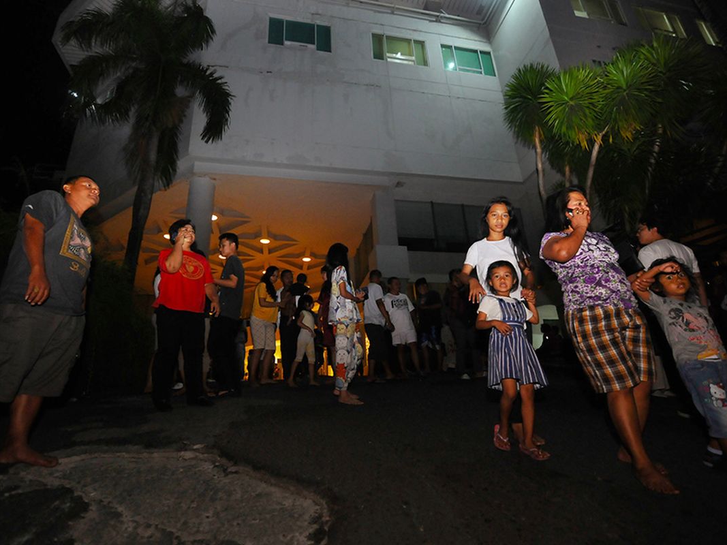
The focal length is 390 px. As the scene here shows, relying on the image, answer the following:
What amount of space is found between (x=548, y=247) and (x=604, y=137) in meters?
7.77

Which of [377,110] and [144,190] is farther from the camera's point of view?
[377,110]

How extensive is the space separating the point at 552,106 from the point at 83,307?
8.75 meters

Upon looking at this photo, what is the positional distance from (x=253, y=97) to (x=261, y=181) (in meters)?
2.51

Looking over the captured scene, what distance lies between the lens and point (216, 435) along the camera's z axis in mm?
2888

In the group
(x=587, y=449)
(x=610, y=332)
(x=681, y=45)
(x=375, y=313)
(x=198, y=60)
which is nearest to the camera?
(x=610, y=332)

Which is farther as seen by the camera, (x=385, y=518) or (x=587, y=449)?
(x=587, y=449)

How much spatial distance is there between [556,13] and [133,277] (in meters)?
14.2

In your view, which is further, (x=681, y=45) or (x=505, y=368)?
(x=681, y=45)

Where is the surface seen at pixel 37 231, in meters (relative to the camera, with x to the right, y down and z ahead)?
(-1.95, -0.24, 2.31)

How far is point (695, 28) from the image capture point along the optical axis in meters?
14.2

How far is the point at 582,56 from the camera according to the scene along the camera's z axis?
462 inches

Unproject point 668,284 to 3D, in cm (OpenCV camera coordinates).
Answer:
(219, 9, 277)

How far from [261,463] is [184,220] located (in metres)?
2.60

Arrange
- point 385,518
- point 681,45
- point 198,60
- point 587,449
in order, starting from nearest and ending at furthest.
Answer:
point 385,518
point 587,449
point 681,45
point 198,60

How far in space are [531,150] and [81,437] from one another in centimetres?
1288

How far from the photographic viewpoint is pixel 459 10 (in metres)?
14.6

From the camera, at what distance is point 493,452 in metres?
2.68

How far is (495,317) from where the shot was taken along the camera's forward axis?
2.87 m

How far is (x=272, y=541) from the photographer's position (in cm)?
162

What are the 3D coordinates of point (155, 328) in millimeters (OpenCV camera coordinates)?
(-3080, 831, 5698)

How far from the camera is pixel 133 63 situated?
10.1 metres

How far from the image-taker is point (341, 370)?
14.2ft
